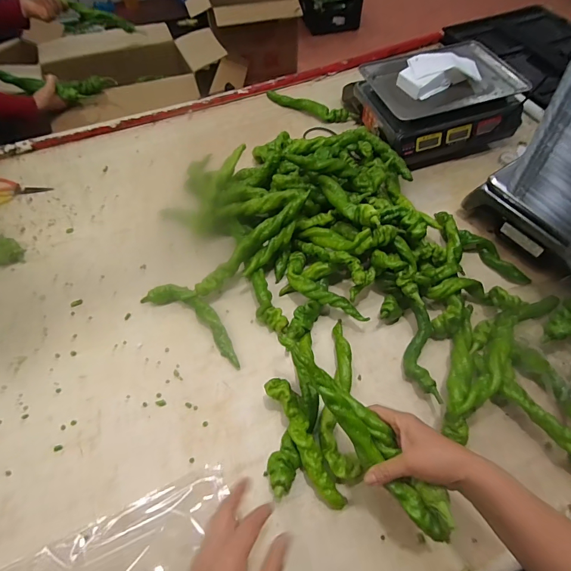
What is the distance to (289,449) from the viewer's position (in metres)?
0.54

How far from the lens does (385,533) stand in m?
0.51

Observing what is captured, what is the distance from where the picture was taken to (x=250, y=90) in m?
1.05

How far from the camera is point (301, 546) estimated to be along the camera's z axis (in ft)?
1.64

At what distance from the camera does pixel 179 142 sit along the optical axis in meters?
0.97

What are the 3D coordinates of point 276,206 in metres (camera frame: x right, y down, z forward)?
(-0.018, -0.155, 0.707)

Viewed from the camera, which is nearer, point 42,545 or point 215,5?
point 42,545

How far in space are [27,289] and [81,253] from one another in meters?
0.12

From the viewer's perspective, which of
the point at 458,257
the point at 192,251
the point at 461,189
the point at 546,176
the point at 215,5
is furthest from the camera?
the point at 215,5

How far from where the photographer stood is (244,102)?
1040 millimetres

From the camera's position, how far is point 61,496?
0.54 metres

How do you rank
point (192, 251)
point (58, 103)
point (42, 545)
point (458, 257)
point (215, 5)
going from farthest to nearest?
1. point (215, 5)
2. point (58, 103)
3. point (192, 251)
4. point (458, 257)
5. point (42, 545)

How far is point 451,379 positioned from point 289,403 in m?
0.27

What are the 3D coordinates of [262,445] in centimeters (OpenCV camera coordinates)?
(-3.6, 25.2, 57.0)

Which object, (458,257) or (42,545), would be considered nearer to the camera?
(42,545)

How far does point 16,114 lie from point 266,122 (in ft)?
2.34

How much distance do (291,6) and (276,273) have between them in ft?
6.76

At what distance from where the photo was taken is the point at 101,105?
1126 millimetres

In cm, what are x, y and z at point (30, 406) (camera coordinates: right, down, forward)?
(-42.7, 20.2, 60.4)

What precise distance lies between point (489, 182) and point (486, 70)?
406mm

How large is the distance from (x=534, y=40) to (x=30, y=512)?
1.79 meters

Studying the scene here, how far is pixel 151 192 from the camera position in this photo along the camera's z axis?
0.90 meters

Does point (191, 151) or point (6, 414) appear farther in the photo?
point (191, 151)
